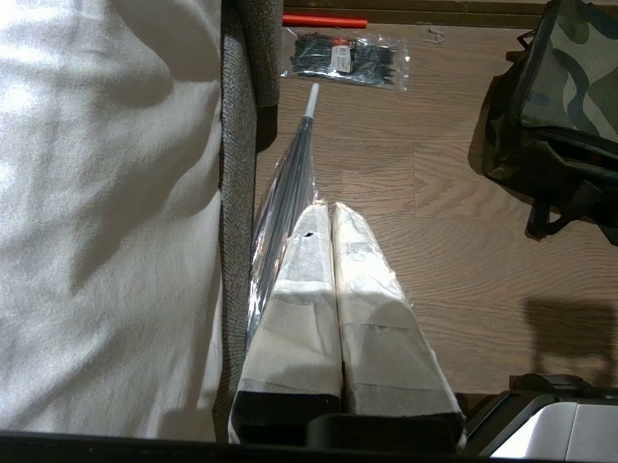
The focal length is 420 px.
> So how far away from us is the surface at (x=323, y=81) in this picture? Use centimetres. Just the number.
75.7
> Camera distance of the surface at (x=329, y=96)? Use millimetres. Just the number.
751
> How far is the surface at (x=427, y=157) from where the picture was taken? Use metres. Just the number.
0.727
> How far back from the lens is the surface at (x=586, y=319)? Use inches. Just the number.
26.2
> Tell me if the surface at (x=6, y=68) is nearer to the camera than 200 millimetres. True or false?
true
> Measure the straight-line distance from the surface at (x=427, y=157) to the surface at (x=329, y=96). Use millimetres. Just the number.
204
